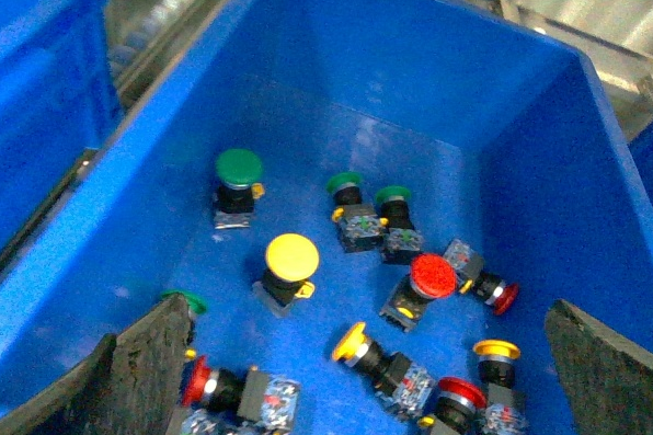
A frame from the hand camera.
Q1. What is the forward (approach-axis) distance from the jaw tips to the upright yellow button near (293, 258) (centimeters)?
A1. The upright yellow button near (293, 258): 18.6 centimeters.

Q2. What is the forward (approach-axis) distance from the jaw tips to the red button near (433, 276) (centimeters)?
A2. The red button near (433, 276): 20.2 centimeters.

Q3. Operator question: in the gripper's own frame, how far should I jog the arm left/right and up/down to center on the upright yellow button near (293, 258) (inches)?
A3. It's 1.2 inches left and 4.8 inches down.

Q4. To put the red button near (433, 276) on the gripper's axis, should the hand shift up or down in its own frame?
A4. It's down.

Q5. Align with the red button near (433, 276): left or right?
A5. From what I can see, right.

